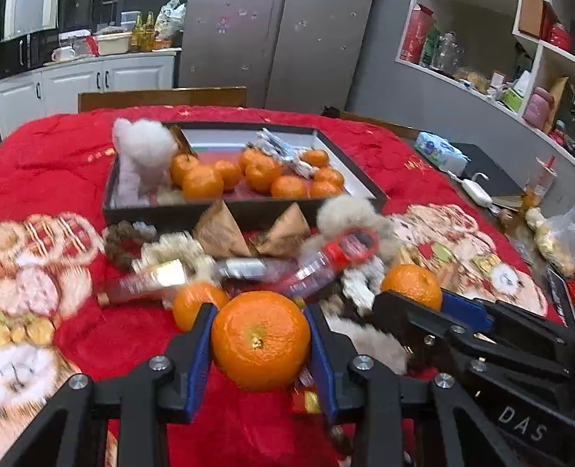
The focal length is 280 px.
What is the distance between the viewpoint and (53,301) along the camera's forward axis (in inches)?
6.23

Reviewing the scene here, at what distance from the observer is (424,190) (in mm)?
466

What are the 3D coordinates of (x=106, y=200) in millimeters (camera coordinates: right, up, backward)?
(-163, 31, -212)

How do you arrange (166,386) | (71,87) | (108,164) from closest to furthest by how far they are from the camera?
(166,386) < (108,164) < (71,87)

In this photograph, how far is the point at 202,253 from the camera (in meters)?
0.222

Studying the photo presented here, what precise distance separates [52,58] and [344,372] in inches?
82.32

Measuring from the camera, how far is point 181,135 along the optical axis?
310mm

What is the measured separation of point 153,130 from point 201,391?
25.8 cm

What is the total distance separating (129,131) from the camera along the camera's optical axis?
240 mm

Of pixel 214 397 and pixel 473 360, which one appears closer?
pixel 473 360

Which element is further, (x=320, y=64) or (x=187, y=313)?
(x=320, y=64)

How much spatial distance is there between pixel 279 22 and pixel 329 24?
0.254m

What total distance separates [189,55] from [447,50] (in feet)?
3.772

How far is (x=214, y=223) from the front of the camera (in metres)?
0.227

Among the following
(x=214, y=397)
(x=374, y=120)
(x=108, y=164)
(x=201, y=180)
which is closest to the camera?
(x=214, y=397)

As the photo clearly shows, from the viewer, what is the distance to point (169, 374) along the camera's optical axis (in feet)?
0.220

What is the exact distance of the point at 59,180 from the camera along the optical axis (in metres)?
0.266

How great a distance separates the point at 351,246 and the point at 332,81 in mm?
1359

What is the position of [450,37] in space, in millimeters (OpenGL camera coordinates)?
(759, 868, -853)

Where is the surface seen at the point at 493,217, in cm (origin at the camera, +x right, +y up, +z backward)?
(48.3, 3.8, -51.8)

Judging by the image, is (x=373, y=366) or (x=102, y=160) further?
(x=102, y=160)

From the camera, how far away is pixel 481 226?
1.393 ft

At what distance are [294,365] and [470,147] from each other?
0.954 m
